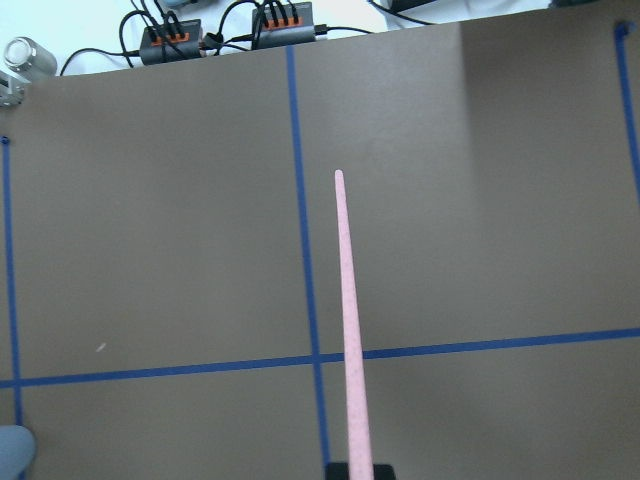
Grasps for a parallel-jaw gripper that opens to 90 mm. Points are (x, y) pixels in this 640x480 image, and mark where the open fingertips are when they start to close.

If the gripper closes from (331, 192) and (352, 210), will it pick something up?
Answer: No

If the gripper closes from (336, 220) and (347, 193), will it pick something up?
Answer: No

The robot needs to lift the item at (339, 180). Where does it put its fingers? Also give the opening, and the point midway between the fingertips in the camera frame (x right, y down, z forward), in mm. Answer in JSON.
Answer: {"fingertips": [[328, 203], [355, 199]], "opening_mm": 31, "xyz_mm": [23, -41, 510]}

